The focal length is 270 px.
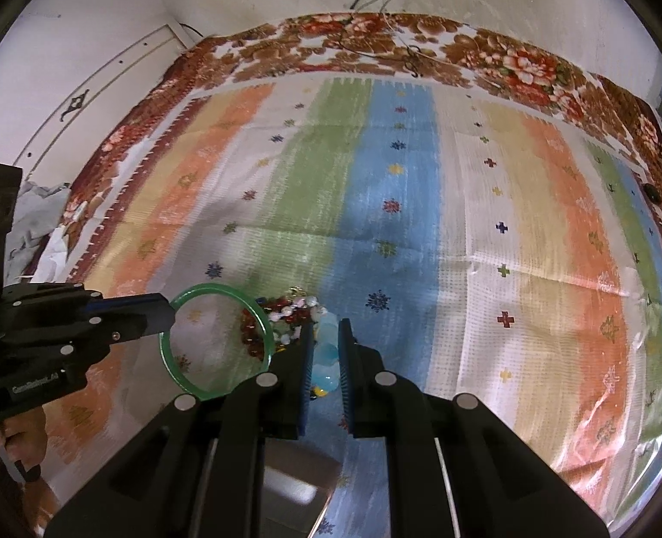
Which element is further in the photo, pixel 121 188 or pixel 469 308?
pixel 121 188

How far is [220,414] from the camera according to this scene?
66mm

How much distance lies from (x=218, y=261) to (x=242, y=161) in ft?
0.576

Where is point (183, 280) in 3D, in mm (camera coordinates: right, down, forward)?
(-182, 15, 290)

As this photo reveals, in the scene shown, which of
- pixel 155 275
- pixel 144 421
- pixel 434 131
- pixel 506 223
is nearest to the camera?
pixel 144 421

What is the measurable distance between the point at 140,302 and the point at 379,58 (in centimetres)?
71.7

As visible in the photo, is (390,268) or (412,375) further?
(390,268)

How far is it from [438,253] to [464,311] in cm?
6.9

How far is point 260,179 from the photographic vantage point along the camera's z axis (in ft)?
1.143

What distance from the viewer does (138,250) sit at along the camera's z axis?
322mm

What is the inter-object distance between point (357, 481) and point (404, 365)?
0.118 m

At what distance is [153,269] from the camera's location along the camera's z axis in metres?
0.301

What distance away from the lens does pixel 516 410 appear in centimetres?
18.3

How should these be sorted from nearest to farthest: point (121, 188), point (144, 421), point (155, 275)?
1. point (144, 421)
2. point (155, 275)
3. point (121, 188)

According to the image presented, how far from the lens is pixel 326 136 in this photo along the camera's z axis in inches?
14.72

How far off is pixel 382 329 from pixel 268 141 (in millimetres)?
336

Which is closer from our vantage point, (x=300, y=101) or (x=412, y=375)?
(x=412, y=375)

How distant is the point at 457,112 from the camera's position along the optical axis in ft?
1.253

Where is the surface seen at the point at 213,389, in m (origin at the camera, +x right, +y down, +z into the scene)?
(-0.120, 0.124, 0.233)

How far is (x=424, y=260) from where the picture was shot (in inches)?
10.54

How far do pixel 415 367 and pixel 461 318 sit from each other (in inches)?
2.61

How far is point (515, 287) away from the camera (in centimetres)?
24.1

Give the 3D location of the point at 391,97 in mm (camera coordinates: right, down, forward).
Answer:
(116, -322, 415)
